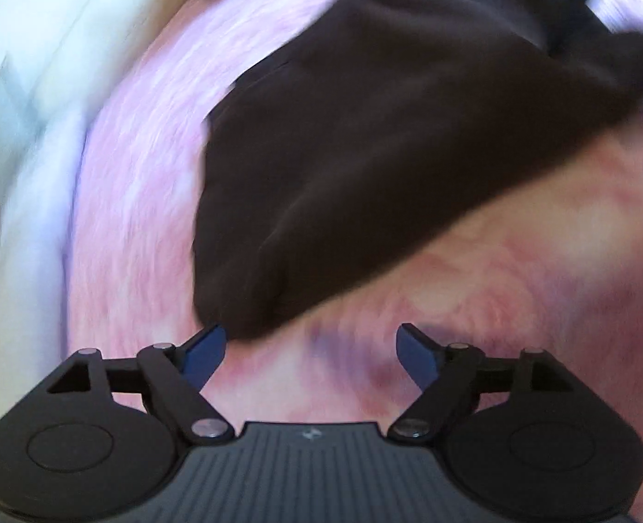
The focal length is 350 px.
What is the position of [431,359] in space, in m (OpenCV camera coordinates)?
(0.034, 0.030, 0.100)

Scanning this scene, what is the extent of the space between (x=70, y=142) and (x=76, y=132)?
0.189 ft

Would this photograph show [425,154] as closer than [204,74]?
Yes

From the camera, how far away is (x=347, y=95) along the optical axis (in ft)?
0.67

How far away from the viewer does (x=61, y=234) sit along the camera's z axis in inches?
21.88

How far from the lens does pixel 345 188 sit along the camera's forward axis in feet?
0.57

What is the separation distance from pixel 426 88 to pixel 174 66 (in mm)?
553

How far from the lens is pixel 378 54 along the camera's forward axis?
0.20 meters

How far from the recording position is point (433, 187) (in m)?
0.15

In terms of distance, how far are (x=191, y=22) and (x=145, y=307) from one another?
64.8cm

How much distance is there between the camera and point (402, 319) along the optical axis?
0.15m

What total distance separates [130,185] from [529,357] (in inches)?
19.97

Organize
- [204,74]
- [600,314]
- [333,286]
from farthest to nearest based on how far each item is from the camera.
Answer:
1. [204,74]
2. [333,286]
3. [600,314]

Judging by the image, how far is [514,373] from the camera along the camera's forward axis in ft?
0.27

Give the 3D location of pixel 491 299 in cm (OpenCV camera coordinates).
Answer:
(7.0, 1.6, 12.9)

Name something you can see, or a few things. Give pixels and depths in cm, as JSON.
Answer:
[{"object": "pink blanket", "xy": [133, 228], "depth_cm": 37.8}, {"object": "dark garment", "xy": [388, 159], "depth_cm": 16.2}]

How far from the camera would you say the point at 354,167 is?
0.17 metres

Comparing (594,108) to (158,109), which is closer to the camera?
(594,108)
